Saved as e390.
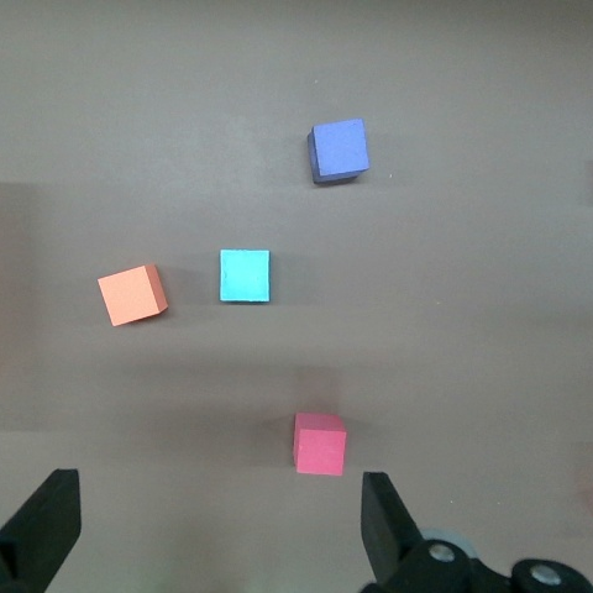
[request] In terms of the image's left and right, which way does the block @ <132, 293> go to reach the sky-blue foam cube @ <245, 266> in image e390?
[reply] Right.
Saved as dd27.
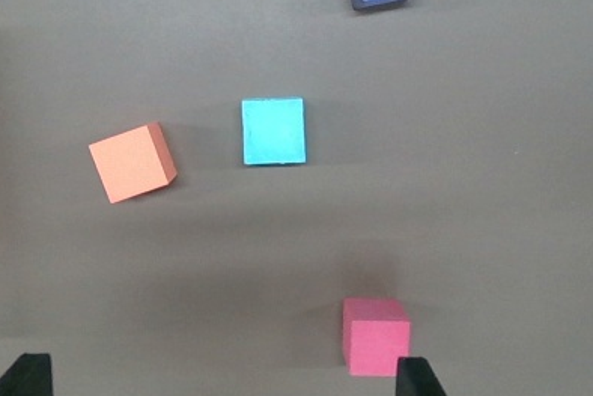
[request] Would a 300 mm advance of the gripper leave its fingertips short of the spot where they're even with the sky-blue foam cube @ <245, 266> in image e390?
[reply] Yes.
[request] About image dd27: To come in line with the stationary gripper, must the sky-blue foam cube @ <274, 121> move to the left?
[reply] Yes.
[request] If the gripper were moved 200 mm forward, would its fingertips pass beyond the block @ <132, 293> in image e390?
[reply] No.
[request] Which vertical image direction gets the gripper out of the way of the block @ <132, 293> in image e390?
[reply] Down.
